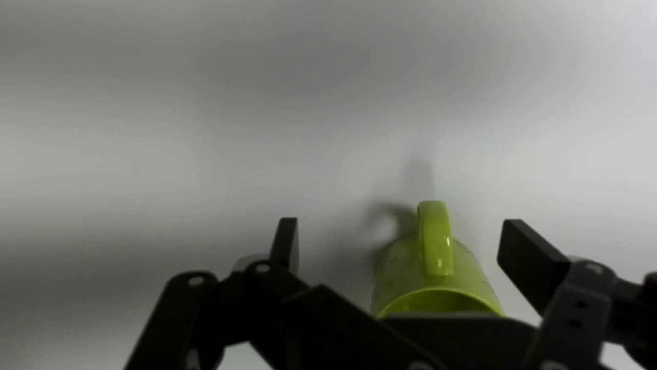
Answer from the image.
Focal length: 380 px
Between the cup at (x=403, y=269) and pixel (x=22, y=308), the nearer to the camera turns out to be the cup at (x=403, y=269).
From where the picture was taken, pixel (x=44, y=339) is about 15.8 inches away.
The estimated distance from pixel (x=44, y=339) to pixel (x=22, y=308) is 1.6 inches.
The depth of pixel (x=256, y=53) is 11.6 inches.
